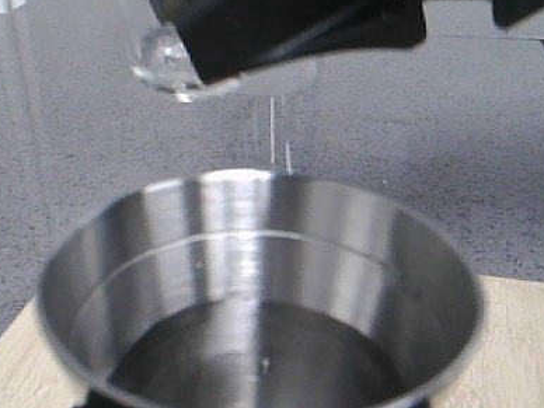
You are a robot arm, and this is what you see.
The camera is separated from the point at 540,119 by 55.2 centimeters.
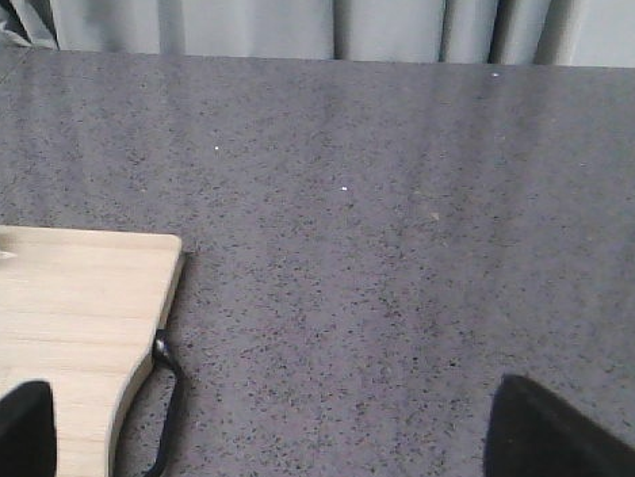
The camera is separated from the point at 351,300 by 41.4 centimeters.
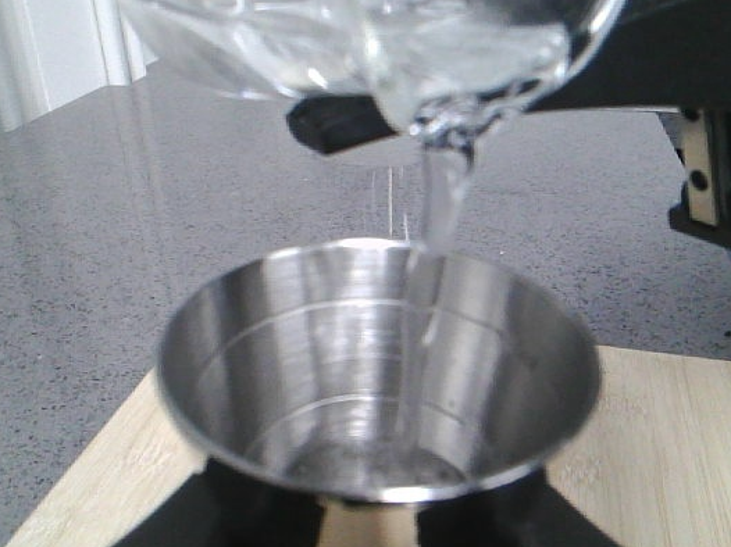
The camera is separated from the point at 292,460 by 9.8 centimeters.
